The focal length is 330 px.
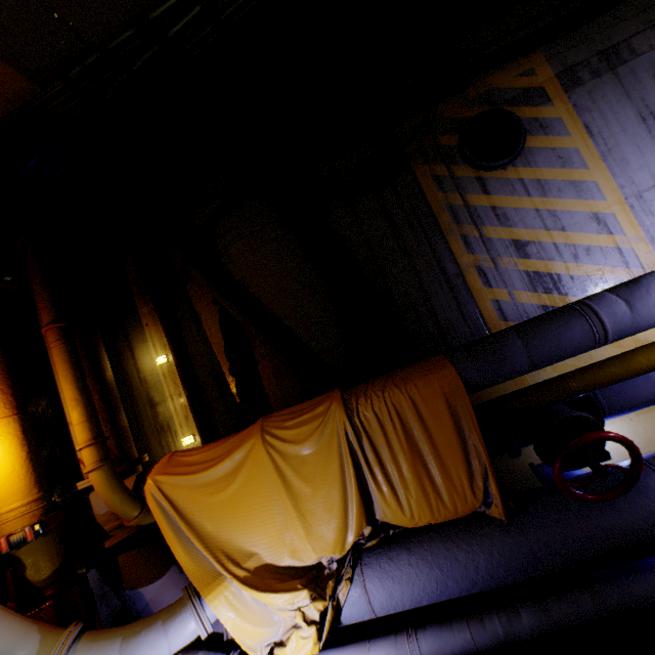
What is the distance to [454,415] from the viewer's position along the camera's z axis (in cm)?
325

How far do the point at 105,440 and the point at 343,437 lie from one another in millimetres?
2815

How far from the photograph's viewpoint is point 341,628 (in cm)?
339

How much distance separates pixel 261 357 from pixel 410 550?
3101 millimetres

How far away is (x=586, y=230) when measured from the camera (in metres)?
4.15

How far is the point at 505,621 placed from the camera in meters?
2.69

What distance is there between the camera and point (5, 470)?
3.44m

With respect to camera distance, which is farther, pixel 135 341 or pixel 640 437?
pixel 135 341

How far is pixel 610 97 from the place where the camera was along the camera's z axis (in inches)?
164

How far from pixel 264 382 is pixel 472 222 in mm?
3745

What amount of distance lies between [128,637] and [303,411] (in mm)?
2459

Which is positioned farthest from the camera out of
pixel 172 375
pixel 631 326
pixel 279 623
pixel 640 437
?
pixel 172 375

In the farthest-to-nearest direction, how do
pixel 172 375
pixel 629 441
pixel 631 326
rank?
pixel 172 375 > pixel 631 326 > pixel 629 441

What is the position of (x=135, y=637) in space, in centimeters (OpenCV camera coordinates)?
(-170, 275, 291)

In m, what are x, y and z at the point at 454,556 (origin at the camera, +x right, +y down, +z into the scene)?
(1.24, 2.22, 3.19)

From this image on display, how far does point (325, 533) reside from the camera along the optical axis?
338 cm

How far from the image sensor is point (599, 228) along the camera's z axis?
4.12 metres

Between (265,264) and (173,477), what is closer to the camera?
(173,477)

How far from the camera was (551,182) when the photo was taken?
4.27 meters

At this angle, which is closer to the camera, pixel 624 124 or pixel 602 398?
pixel 602 398

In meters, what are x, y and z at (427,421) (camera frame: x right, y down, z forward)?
(1.01, 0.94, 3.30)

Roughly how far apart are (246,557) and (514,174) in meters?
5.65

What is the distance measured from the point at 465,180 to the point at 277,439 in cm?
416
